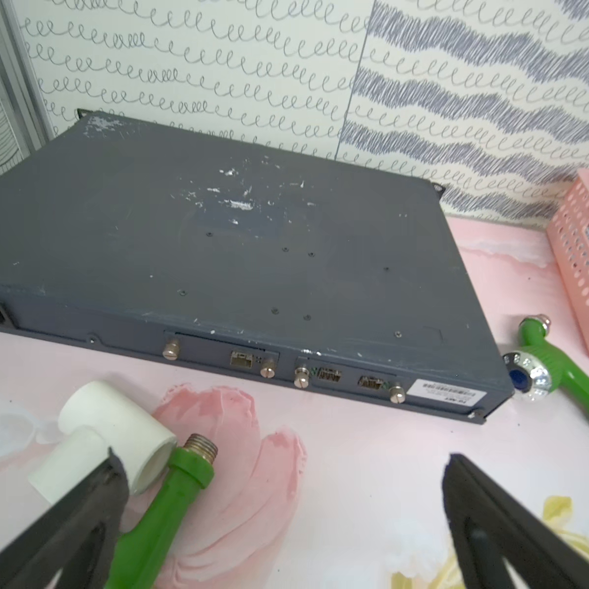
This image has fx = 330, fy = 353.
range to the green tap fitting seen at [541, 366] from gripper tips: 0.252 m
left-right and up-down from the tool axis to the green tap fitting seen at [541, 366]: right by 0.196 m, down by 0.077 m
